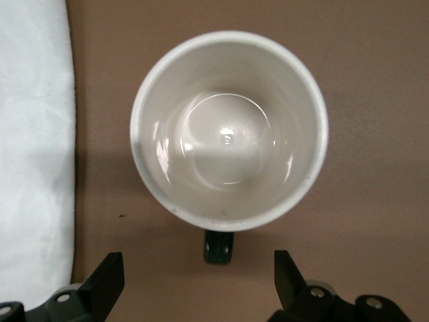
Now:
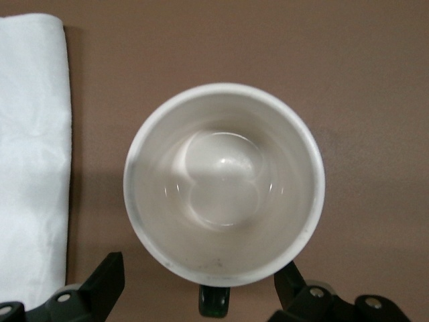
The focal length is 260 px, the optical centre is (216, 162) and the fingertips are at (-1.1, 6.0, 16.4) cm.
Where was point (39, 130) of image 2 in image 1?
[42, 91]
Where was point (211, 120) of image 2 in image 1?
[215, 78]
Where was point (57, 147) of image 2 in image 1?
[62, 109]
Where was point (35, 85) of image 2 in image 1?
[36, 45]
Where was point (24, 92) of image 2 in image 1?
[25, 52]
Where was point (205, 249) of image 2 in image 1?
[209, 203]
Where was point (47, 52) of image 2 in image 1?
[47, 9]
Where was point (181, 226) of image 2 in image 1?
[186, 184]
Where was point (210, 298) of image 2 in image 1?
[214, 246]
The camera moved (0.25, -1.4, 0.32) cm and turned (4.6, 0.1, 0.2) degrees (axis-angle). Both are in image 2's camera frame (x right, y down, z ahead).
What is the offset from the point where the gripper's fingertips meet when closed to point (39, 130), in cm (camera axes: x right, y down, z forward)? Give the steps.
In image 1: (42, 91)
Lens distortion: small
Without the rotation = (42, 91) rotated by (-4.6, -0.1, -0.2) degrees = (44, 114)
Parallax in y = 114 - 130 = -16 px
Pixels from centre = 114 - 162 = -48 px
Depth = (focal length * move down - pixels from centre * move ahead) / parallax = (260 * (-1.4) - (-48) * 0.32) / (-16) = (-364 - (-15.36)) / (-16) = -348.64 / (-16) = 21.8 cm
Right of the camera ≈ -15.0 cm
Down from the camera ≈ -2.7 cm
From the fingertips = (right, down, depth) - fingertips = (-15.0, -2.7, 21.8) - (-1.1, 6.0, 16.4) = (-13.9, -8.7, 5.4) cm
Between the fingers? no
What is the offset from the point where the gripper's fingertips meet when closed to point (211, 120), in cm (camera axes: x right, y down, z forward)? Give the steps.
In image 1: (215, 78)
Lens distortion: small
Without the rotation = (215, 78) rotated by (-4.6, -0.1, -0.2) degrees = (214, 101)
Parallax in y = 101 - 120 = -19 px
Pixels from centre = 101 - 162 = -61 px
Depth = (focal length * move down - pixels from centre * move ahead) / parallax = (260 * (-1.4) - (-61) * 0.32) / (-19) = (-364 - (-19.52)) / (-19) = -344.48 / (-19) = 18.1 cm
Right of the camera = (x - centre x) * depth / focal length = (211 - 216) * 18.1 / 260 = -0.3 cm
Down from the camera = (y - centre y) * depth / focal length = (120 - 162) * 18.1 / 260 = -2.9 cm
From the fingertips = (right, down, depth) - fingertips = (-0.3, -2.9, 18.1) - (-1.1, 6.0, 16.4) = (0.8, -8.9, 1.7) cm
Between the fingers? no
